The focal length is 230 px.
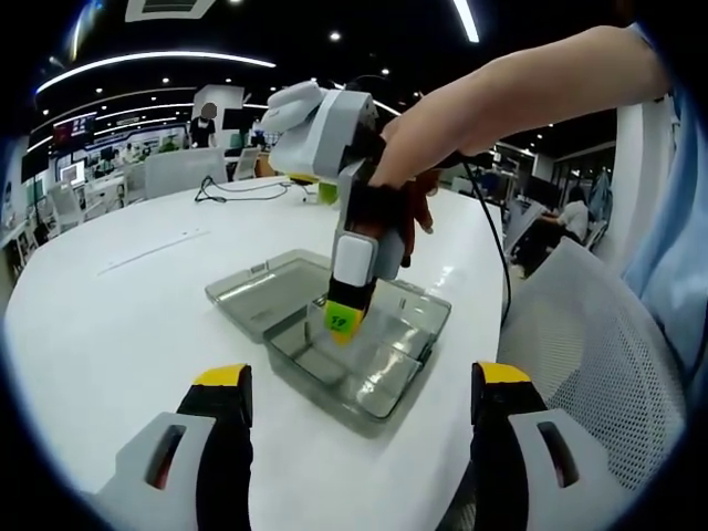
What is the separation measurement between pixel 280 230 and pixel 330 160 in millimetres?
404

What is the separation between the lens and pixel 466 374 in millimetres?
212

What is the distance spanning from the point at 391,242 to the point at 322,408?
0.144 meters

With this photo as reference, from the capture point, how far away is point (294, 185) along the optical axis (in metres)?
1.002

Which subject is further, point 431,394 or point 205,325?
point 205,325

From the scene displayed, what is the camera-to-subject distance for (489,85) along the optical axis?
9.3 cm

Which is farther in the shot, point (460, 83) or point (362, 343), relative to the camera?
point (362, 343)

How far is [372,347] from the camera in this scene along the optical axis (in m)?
0.237

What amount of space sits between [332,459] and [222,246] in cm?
40.3

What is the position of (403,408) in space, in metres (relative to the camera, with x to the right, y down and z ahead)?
(0.038, 0.127, 0.174)

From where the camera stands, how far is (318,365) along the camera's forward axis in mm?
206

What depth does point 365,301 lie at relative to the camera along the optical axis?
0.155 meters

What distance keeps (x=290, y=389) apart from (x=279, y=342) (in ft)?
0.145

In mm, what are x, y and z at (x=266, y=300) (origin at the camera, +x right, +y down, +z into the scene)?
(-104, 40, 242)

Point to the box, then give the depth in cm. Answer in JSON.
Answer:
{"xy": [382, 392], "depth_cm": 18.8}

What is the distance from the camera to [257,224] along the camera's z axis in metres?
0.514

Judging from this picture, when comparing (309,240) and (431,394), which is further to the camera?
(309,240)

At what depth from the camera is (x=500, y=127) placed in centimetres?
11.0
